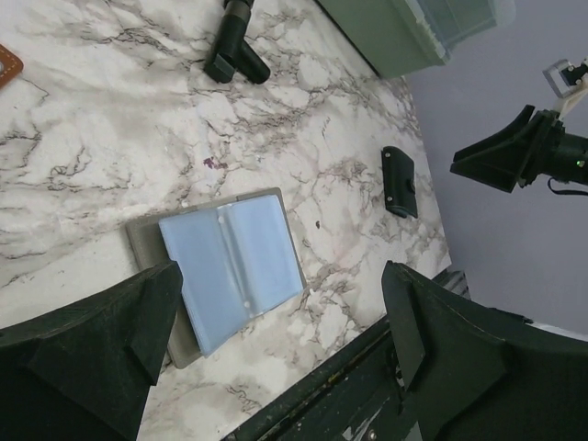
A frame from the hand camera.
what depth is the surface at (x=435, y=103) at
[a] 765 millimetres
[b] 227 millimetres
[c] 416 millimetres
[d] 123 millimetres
[a]
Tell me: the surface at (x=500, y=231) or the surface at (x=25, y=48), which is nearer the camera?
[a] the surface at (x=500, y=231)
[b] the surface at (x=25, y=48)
[b]
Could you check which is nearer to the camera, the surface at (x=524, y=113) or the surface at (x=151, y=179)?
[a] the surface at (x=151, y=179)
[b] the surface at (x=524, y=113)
[a]
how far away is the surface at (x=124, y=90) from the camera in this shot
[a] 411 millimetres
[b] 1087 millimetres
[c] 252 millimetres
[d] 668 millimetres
[c]
